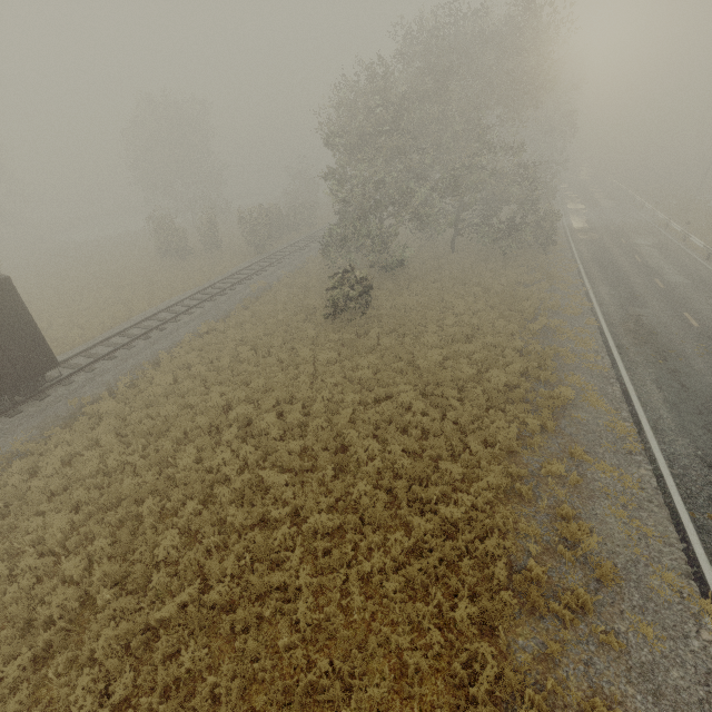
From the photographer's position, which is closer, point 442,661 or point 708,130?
point 442,661

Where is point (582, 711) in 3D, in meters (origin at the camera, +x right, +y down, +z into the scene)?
(3.79, 5.94, 5.95)

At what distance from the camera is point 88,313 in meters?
22.5

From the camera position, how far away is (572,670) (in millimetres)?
6414

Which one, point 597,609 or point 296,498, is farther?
point 296,498

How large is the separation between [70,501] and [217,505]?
4.61m

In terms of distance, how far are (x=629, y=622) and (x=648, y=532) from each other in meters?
2.33

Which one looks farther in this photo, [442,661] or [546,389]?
[546,389]

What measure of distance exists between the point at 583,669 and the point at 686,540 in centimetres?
412

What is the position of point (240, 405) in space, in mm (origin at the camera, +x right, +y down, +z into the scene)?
(-4207, 1809, 13008)

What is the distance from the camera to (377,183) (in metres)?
20.2

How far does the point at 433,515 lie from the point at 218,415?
8.38 metres

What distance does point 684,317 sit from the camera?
16.9 metres

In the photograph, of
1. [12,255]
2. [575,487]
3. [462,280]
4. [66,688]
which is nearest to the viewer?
[66,688]

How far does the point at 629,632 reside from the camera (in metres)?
6.83

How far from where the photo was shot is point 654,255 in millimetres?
25047

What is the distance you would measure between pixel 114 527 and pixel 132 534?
0.65m

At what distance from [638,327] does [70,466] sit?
23.6 m

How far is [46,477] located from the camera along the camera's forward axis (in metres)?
11.4

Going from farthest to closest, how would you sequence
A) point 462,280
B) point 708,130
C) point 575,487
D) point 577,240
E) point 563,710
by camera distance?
point 708,130 → point 577,240 → point 462,280 → point 575,487 → point 563,710

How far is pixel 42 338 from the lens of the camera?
1352 cm

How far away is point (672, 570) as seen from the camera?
25.3 ft
